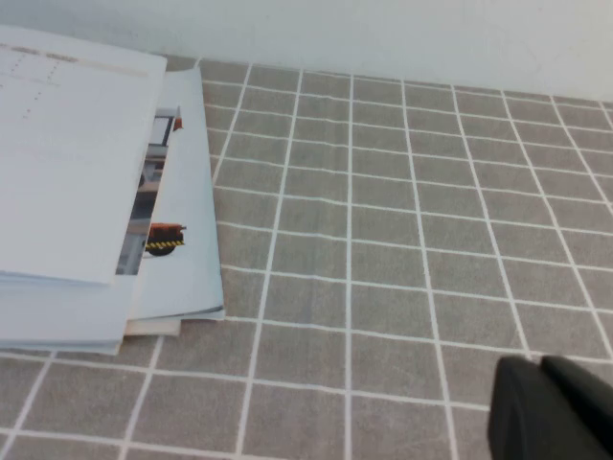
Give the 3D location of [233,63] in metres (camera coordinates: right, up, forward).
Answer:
(-0.068, 0.169, 0.552)

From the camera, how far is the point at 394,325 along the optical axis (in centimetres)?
32.7

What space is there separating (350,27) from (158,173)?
0.813ft

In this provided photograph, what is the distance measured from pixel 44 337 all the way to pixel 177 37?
35.1 centimetres

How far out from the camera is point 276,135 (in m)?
0.466

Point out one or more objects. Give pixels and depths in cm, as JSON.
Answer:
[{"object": "page", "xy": [67, 153], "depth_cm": 37.1}]

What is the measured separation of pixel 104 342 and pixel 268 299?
9.0 cm

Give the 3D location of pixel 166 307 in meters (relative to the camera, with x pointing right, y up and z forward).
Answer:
(-0.075, -0.035, 0.315)

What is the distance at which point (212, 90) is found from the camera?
509 millimetres

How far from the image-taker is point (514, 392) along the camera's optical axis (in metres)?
0.100

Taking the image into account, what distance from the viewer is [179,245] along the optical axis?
35.1 centimetres

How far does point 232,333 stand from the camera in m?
0.308

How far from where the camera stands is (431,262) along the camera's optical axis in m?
0.372

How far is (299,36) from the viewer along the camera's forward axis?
54.1 cm

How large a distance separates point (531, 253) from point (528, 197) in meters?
0.066

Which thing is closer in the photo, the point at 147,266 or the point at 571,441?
the point at 571,441

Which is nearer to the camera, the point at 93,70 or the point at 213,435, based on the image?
the point at 213,435

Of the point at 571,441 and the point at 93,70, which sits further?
the point at 93,70
